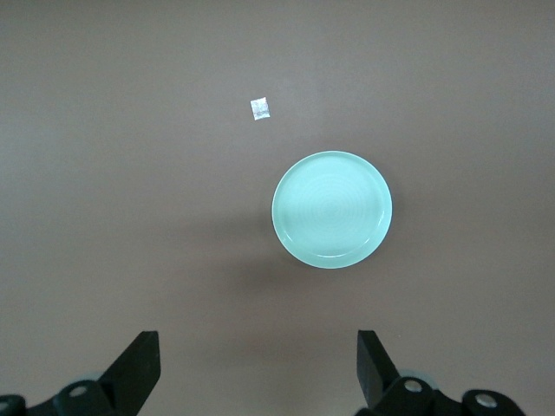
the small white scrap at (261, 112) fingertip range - 40 centimeters
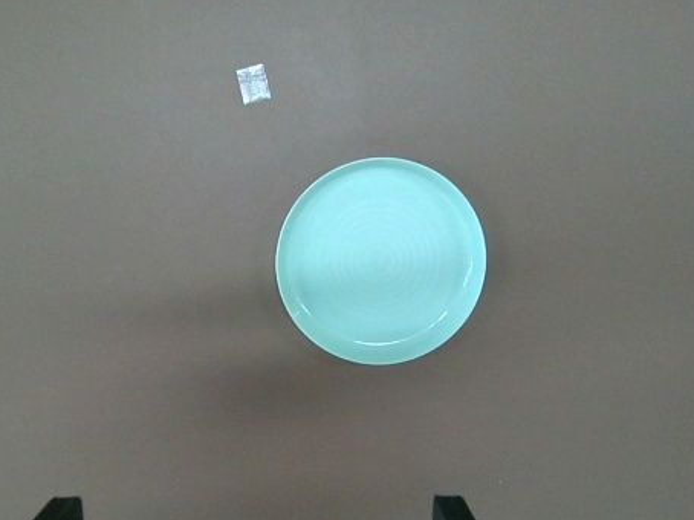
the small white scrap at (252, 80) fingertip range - 42 centimeters
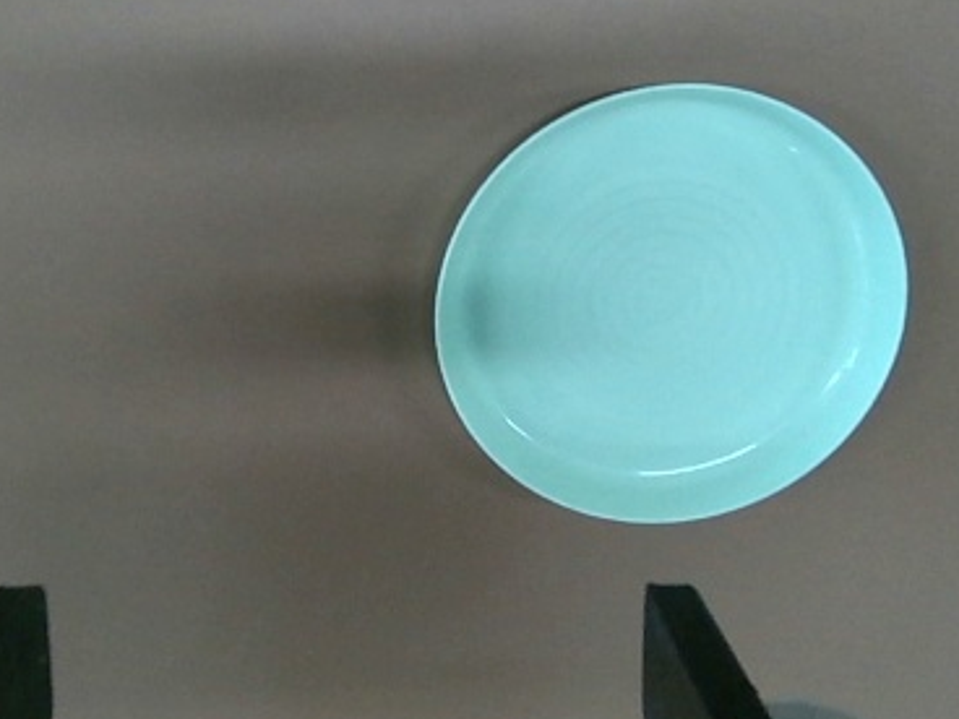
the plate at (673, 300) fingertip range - 27 centimeters
